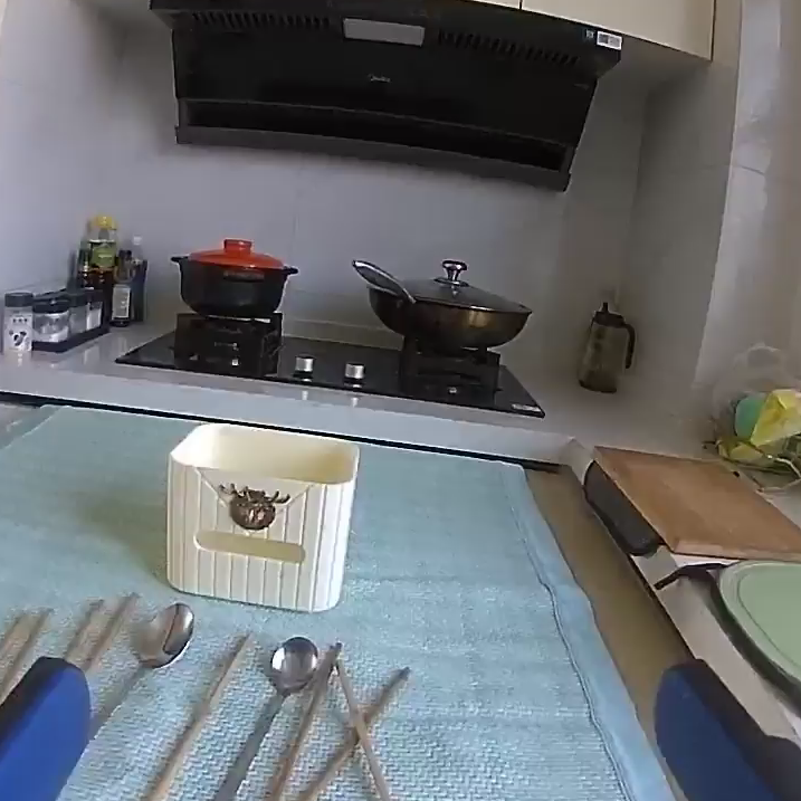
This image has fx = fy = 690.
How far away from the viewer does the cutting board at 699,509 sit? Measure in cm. Roughly 74.3 cm from the viewpoint.
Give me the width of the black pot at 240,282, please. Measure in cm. I'd say 20.4 cm.
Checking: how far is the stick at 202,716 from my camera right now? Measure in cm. The camera is 43.8 cm from the stick at 202,716.
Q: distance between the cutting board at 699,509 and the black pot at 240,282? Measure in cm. roughly 89.2 cm
